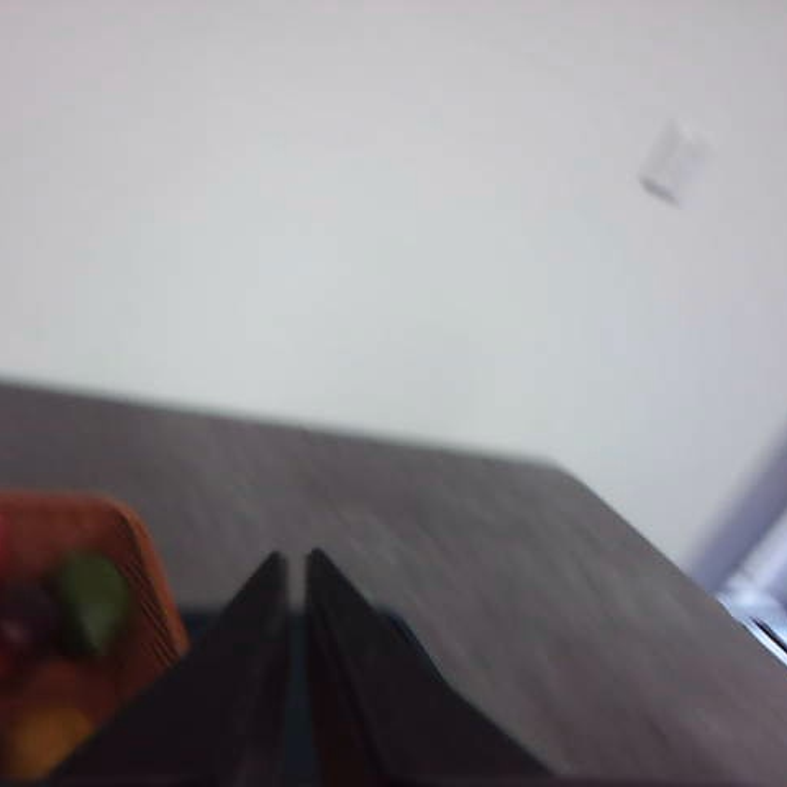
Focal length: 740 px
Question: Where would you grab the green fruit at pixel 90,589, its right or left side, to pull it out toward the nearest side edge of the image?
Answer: left

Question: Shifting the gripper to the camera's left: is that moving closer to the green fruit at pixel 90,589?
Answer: yes

